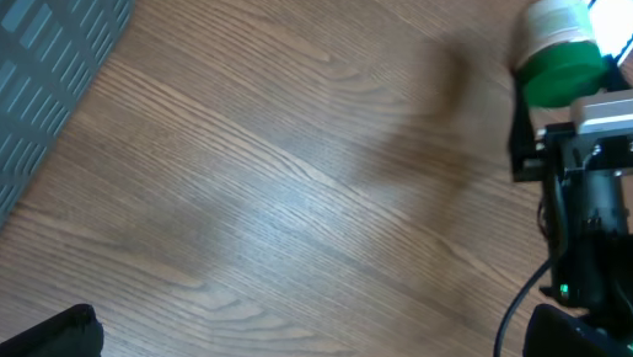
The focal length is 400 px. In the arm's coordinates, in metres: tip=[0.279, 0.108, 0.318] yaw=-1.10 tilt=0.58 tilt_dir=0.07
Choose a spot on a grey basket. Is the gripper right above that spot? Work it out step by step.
Grey basket: at (12, 27)
Going straight down, the gripper lands at: (212, 241)
Error right in the picture ≈ -0.111 m
Error up in the picture ≈ 0.116 m
Picture right, in the arm's axes = (cos(yaw), sin(yaw)) = (cos(-1.10), sin(-1.10)) = (0.454, -0.891)
Picture up, in the arm's axes = (-sin(yaw), cos(yaw)) = (0.891, 0.454)
Move = error right · picture right + error up · picture up = -0.111 · (0.454, -0.891) + 0.116 · (0.891, 0.454) = (0.053, 0.152) m
Goal = tip + move = (0.279, 0.108) + (0.053, 0.152) = (0.332, 0.260) m
Length of the move = √(0.053² + 0.152²) = 0.161 m
Lined up (within 0.02 m)? 0.161 ≥ 0.02, so no
